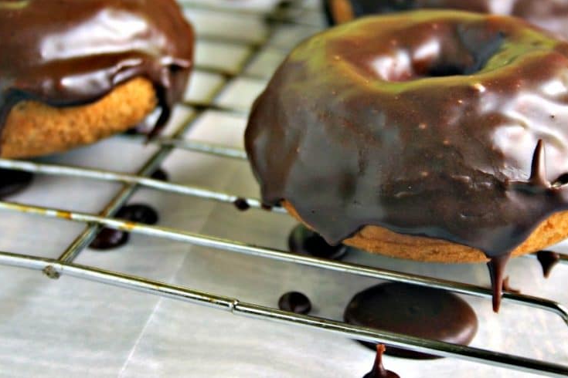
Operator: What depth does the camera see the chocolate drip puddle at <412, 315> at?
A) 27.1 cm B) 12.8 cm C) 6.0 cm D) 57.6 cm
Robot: A
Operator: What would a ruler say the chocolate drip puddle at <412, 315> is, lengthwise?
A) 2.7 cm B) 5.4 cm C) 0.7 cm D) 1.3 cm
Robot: A
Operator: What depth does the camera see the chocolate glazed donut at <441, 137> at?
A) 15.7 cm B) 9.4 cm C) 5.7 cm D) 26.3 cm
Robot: D
